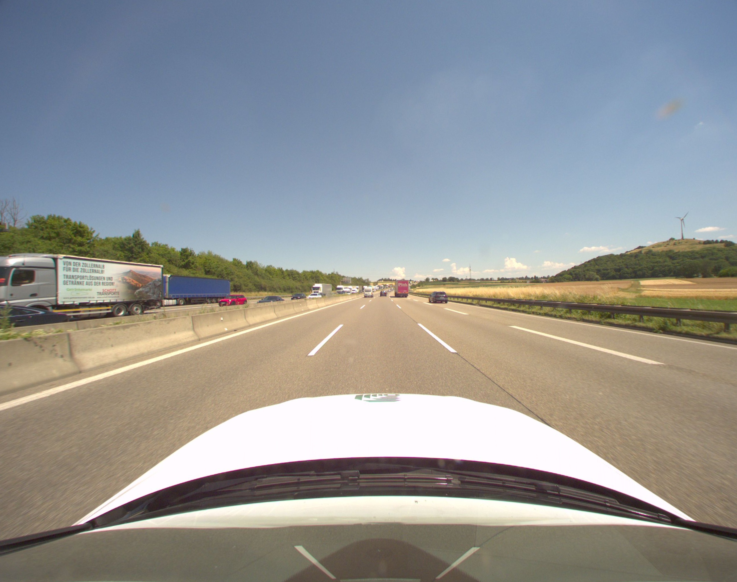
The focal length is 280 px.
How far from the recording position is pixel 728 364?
5.50m

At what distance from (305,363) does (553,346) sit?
642 centimetres

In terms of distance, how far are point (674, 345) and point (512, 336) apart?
3824 millimetres

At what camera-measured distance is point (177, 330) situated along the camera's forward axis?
8.19 m

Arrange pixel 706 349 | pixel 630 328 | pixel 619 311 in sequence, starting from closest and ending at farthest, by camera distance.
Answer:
pixel 706 349 → pixel 630 328 → pixel 619 311

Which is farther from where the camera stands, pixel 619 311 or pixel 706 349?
pixel 619 311

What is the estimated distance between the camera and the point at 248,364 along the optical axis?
580 centimetres

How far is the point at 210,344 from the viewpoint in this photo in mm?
8201

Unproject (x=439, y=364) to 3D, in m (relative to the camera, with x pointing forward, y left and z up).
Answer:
(5.66, -1.35, -1.52)

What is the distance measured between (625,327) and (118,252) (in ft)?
213

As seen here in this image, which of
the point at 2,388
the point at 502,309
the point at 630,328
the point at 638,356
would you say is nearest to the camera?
the point at 2,388

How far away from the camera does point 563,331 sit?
32.3ft

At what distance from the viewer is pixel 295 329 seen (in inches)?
435

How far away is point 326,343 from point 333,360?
223cm

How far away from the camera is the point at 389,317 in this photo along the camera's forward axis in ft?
52.5

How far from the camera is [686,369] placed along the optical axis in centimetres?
513

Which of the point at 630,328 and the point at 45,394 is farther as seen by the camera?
the point at 630,328

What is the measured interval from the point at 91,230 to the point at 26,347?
60199 mm

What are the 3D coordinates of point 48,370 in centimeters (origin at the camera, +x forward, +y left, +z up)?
(489, 577, -141)

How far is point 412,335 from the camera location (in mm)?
9316

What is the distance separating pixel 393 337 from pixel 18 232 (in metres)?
52.4

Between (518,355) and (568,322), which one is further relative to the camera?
(568,322)

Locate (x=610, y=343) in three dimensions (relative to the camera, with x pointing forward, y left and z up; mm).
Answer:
(7643, -6549, -1474)
